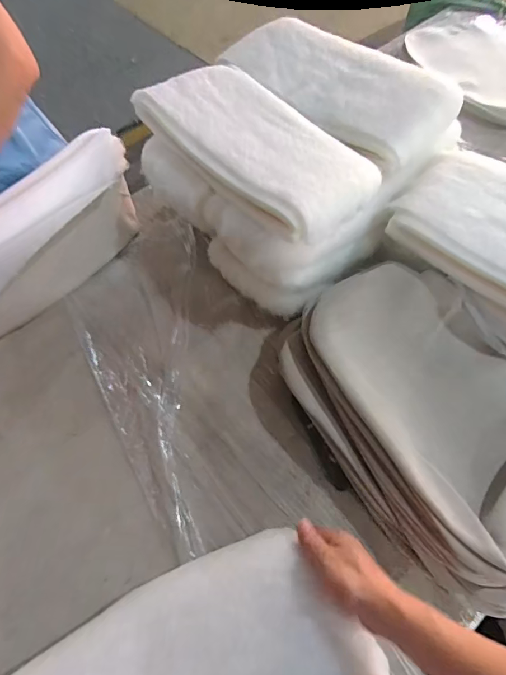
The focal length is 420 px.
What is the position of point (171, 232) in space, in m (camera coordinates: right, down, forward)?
(-0.175, -0.225, 0.906)

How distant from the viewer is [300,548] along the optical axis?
1.690 feet

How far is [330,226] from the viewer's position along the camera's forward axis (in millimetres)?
630

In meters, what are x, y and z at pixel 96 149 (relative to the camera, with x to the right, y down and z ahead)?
(-0.281, -0.338, 0.760)

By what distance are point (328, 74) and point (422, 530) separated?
2.548ft

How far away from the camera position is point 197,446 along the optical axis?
2.164 feet

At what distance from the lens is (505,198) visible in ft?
2.134

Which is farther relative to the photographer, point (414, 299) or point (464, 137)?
point (464, 137)

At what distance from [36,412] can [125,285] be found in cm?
28.2

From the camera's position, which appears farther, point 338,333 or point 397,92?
point 397,92

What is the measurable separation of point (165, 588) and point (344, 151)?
0.694m

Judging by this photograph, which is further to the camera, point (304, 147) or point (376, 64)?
point (376, 64)

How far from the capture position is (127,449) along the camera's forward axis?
2.215ft

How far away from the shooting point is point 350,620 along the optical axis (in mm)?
467

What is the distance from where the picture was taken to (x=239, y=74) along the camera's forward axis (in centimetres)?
80.0

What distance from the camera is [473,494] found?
540mm

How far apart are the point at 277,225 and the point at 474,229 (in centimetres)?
29.3

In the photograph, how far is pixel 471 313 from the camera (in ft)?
2.195

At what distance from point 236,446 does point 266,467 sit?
0.055 meters

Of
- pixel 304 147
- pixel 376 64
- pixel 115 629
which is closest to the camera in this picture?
pixel 115 629

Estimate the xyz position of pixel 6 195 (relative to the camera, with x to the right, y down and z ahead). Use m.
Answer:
(-0.405, -0.234, 0.696)

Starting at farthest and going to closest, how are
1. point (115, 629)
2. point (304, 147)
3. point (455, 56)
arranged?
point (455, 56) → point (304, 147) → point (115, 629)

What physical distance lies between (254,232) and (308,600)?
50.4cm
